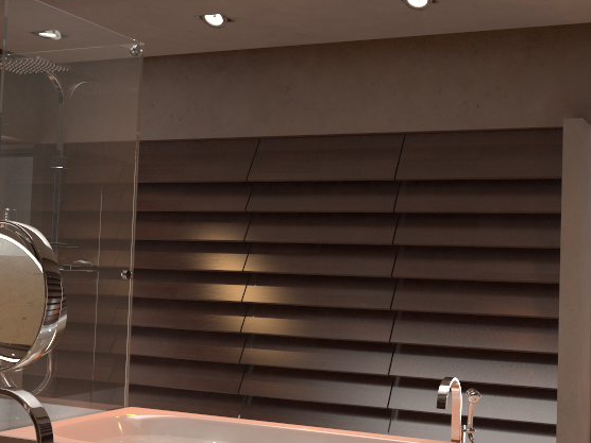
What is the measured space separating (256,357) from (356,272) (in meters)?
0.85

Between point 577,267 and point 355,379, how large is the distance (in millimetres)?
1507

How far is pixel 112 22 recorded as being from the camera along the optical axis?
5274mm

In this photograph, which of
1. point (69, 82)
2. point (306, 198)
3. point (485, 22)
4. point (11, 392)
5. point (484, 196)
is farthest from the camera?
point (306, 198)

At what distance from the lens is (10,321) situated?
116 centimetres

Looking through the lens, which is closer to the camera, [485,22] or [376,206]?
[485,22]

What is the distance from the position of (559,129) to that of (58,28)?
280 cm

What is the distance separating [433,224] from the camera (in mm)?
5426

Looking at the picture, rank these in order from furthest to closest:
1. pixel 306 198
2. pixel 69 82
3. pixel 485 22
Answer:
pixel 306 198 > pixel 485 22 > pixel 69 82

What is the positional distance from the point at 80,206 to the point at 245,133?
2117 mm

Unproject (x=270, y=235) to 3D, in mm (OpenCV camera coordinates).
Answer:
(-154, 86, 5829)

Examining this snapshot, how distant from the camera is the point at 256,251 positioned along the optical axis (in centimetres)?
592

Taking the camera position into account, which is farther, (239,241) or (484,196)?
(239,241)

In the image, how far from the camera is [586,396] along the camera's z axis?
16.6 ft

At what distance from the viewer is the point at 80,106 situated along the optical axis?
4.05 metres

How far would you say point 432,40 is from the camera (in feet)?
18.1

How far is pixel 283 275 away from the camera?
5.86 meters

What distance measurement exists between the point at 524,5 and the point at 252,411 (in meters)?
2.90

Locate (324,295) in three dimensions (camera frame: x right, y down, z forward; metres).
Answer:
(0.18, 0.45, 5.66)

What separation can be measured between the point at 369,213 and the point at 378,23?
1162 millimetres

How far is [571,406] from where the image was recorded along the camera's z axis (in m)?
4.80

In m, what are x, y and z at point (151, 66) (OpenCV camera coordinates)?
(-0.97, -1.04, 6.37)

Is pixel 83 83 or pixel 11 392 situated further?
pixel 83 83
